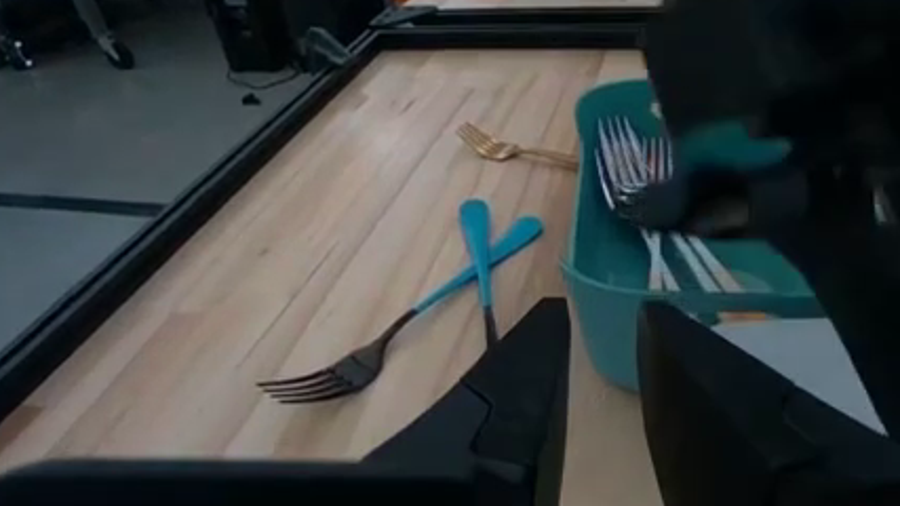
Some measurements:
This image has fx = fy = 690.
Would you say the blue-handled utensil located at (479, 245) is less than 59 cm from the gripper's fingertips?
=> Yep
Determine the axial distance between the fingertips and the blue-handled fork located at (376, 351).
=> 22.8 cm
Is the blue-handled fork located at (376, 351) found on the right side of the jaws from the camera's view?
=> Nope
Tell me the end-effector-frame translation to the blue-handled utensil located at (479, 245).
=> 5.7 cm left; 11.1 cm down; 31.1 cm forward
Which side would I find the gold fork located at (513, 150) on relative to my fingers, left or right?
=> Left
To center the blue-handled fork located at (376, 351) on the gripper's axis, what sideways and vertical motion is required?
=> 10.6 cm left; 13.9 cm down
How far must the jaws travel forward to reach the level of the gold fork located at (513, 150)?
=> 42.8 cm
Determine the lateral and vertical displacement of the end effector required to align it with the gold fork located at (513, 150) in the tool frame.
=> 4.1 cm left; 7.8 cm down
